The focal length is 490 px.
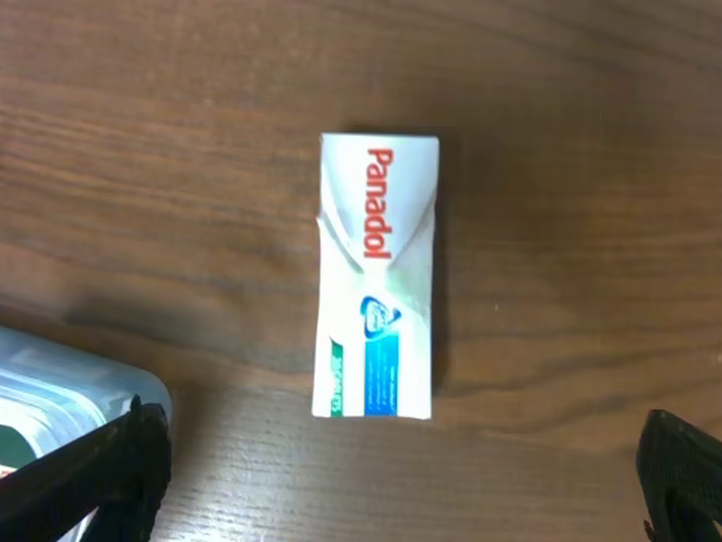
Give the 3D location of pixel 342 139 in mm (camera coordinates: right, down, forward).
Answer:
(-8, -56, 210)

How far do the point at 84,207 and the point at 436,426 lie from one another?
19.4 centimetres

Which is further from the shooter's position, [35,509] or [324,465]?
[324,465]

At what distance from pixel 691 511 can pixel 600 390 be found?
0.525 ft

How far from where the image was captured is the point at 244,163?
0.778 ft

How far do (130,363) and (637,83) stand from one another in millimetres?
281

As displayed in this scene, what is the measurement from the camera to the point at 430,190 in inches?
8.00

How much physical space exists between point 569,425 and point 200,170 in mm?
213

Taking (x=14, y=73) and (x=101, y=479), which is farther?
(x=14, y=73)

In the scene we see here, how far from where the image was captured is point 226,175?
0.24 meters

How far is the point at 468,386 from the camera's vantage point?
227 millimetres

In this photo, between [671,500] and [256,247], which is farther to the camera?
[256,247]

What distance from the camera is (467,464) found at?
0.740 feet

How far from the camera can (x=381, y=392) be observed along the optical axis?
0.20 meters

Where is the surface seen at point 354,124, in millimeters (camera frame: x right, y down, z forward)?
(-3, -71, 236)

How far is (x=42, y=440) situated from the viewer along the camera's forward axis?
0.577 feet

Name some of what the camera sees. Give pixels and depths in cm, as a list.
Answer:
- white Panadol box (376, 279): 20.2 cm

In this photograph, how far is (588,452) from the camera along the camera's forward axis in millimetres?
224
